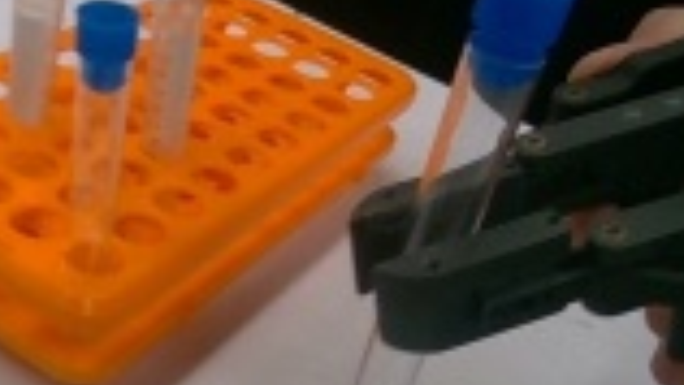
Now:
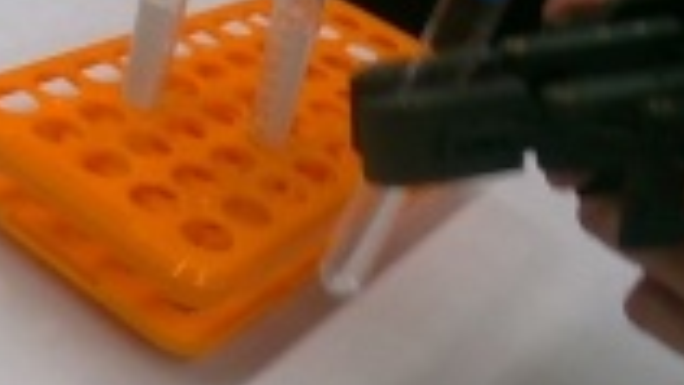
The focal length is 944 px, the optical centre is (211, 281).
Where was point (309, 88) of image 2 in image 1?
[211, 92]
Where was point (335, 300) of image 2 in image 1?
[245, 313]
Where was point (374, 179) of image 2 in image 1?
moved
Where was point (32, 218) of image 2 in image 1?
out of view
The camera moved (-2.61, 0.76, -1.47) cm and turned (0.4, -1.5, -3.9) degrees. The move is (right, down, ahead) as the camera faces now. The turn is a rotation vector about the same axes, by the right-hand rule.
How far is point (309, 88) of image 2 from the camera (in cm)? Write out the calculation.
Match in image 1: (211, 92)
Lens distortion: small
Corrected for the turn = (211, 92) rotated by (-0.4, 1.5, 3.9) degrees = (248, 100)
Disparity in x = 248 - 309 = -61 px
Pixels from centre = 248 - 211 = 37 px
Depth = (focal length * move right - pixels from centre * move ahead) / disparity = (944 * (-2.61) - 37 * (-1.47)) / (-61) = (-2463.84 - (-54.39)) / (-61) = -2409.45 / (-61) = 39.5 cm
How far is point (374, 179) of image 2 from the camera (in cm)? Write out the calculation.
Match in image 1: it moved, so can't triangulate
Estimated depth ≈ 24.1 cm
